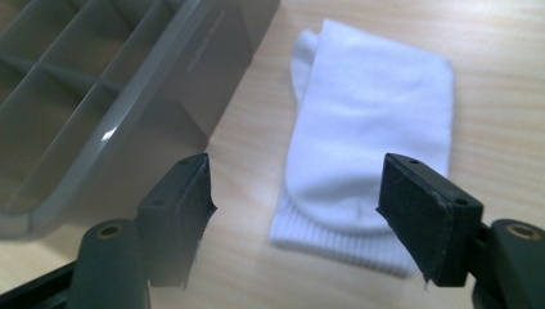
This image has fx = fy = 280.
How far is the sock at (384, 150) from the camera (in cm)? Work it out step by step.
Real span ≈ 8.4 cm
Endpoints: (292, 138), (449, 159)
Span in pixels = √((449 − 292)² + (159 − 138)²) = 158 px
Depth = focal length × real span ÷ span in pixels = 280 × 8.4 ÷ 158 = 14.9 cm
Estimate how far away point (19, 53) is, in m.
0.217
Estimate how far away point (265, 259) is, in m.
0.150
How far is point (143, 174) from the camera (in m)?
0.137
